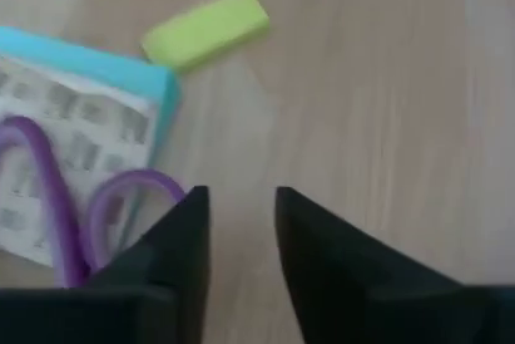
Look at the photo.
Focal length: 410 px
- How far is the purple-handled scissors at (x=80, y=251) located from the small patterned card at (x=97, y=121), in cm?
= 4.4
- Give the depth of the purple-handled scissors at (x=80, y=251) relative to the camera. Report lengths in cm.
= 12.9
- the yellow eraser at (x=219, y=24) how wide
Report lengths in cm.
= 2.1
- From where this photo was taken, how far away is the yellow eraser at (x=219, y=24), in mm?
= 162
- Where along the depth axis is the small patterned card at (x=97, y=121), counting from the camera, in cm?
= 14.2
